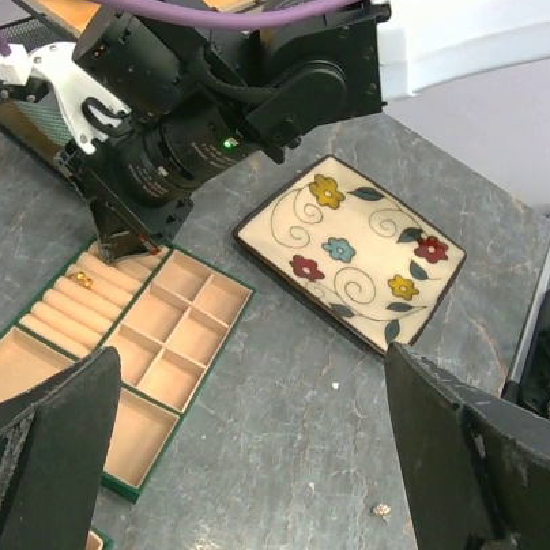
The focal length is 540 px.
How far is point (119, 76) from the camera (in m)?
0.293
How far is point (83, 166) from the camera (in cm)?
36.2
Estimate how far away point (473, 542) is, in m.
0.088
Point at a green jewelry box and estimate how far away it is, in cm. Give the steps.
Location: (165, 308)
Endpoints: (29, 302), (195, 396)
Span in the image = sqrt((195 - 29)^2 + (396 - 302)^2) = 191 px
Physical span ≈ 15.5 cm
Depth = focal length * physical span / span in the image = 540 * 15.5 / 191 = 43.8 cm
